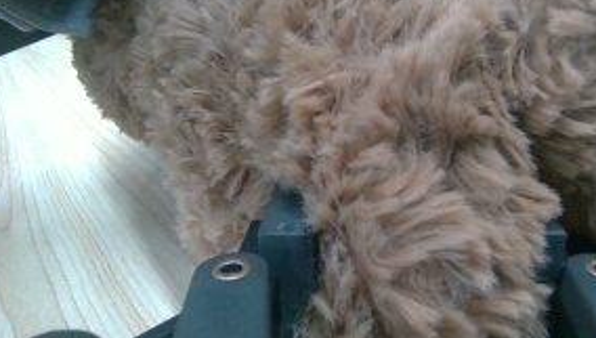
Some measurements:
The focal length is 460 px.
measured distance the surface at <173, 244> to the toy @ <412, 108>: 0.152 m
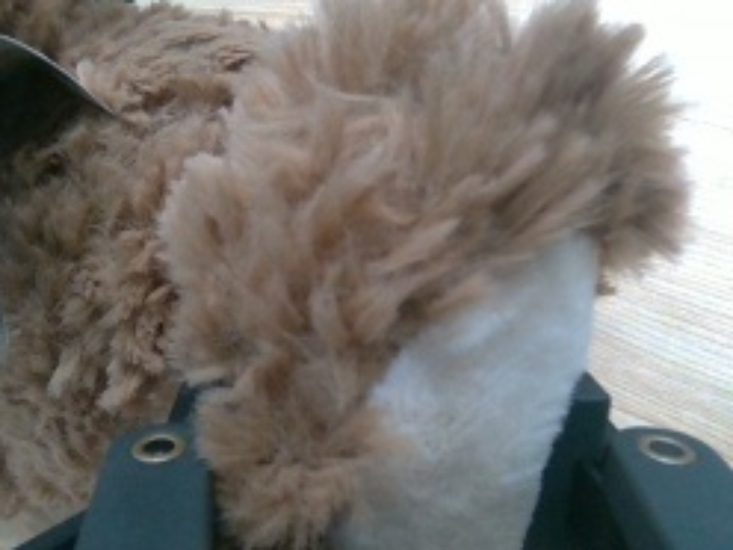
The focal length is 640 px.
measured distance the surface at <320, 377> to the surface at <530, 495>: 0.029 m
